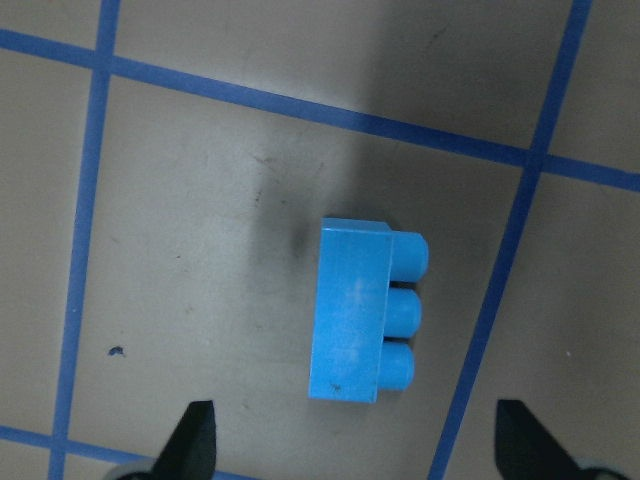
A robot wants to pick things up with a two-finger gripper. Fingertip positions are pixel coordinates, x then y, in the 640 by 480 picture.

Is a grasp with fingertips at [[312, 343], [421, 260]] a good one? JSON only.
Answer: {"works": false, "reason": "too_narrow"}

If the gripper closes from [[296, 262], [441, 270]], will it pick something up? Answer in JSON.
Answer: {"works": true}

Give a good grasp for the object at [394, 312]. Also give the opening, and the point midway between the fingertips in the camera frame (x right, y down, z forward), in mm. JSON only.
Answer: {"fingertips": [[296, 297], [434, 308]], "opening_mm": 79, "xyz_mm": [25, 35, 264]}

